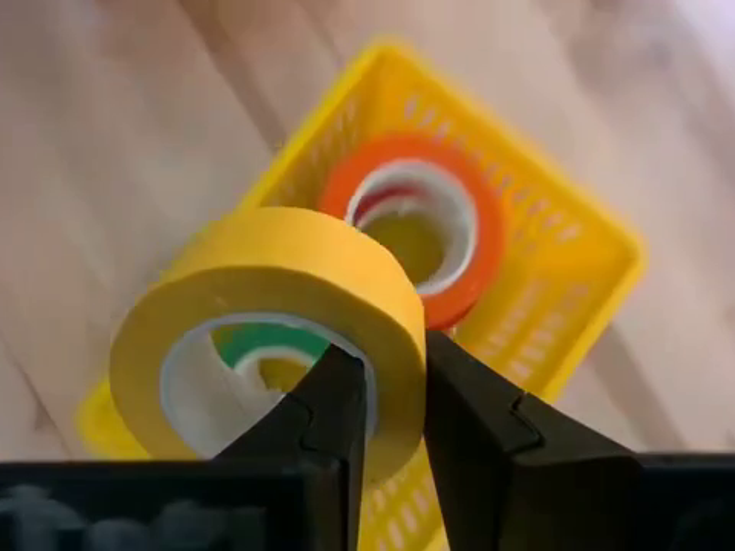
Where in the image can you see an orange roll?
(412, 225)

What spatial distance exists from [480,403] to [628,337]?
0.18m

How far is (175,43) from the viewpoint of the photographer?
20.5 centimetres

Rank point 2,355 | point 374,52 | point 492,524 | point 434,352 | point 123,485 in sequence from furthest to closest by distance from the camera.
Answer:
point 2,355 > point 374,52 > point 434,352 > point 492,524 > point 123,485

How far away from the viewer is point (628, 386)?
0.22m

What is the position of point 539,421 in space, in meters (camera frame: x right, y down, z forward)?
(0.024, 0.020, 0.069)

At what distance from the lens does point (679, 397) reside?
0.22 meters

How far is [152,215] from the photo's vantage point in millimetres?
203

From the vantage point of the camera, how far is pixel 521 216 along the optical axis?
0.18m

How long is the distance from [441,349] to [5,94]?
21.1 centimetres

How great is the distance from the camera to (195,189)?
205 mm

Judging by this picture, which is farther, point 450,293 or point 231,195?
point 231,195

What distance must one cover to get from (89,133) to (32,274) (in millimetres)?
62

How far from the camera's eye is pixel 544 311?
0.18 metres

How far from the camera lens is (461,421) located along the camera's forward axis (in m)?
0.08

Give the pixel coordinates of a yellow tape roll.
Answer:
[267, 351]

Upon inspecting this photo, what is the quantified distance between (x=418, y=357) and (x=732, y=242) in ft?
0.68

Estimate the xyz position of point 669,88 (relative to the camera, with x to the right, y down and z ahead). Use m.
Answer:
(0.135, -0.084, 0.225)

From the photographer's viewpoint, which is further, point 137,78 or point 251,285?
point 137,78
